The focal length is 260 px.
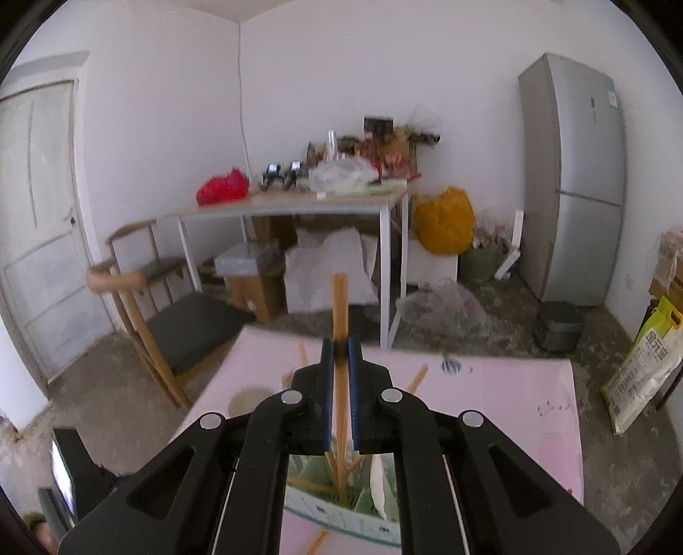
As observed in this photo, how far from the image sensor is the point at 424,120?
1466mm

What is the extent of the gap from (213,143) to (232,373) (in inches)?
85.62

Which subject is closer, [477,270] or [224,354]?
[224,354]

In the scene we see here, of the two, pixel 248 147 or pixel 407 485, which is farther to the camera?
pixel 248 147

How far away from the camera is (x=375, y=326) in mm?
1368

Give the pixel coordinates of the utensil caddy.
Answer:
[341,518]

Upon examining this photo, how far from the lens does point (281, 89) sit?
1.86m

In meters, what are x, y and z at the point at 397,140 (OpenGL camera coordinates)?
(0.401, 0.955, -1.561)

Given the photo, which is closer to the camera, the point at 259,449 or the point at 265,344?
the point at 259,449

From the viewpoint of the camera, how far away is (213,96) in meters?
1.72

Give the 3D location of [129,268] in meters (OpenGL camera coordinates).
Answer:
(-1.395, 0.093, -1.354)

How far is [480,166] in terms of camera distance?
5.316ft

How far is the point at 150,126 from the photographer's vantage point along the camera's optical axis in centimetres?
127.7

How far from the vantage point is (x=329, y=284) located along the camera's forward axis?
1.52 metres

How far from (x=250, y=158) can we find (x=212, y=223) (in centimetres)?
80.4

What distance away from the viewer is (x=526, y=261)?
1567 mm

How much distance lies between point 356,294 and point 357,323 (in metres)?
0.20

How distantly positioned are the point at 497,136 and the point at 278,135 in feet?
6.05
